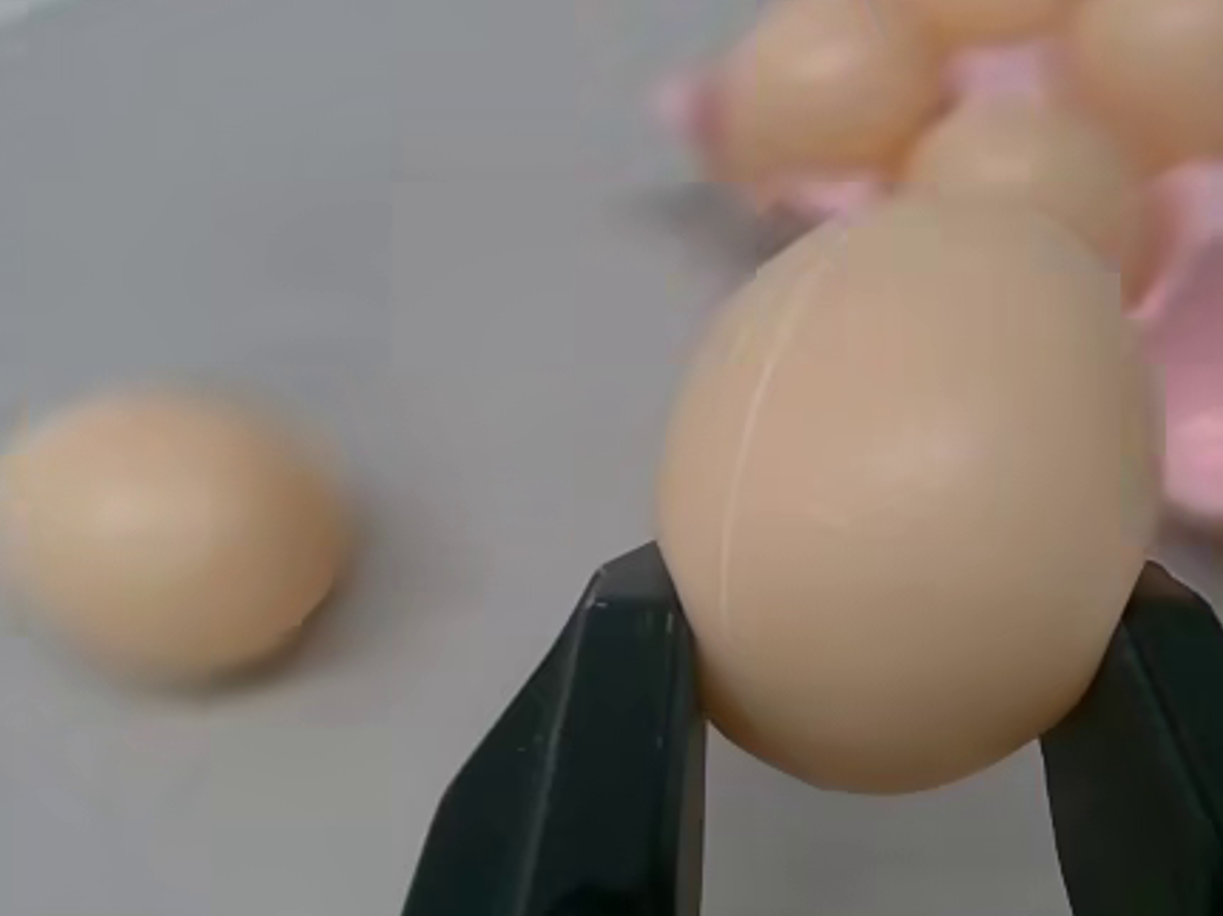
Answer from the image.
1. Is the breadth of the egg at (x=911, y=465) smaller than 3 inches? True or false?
True
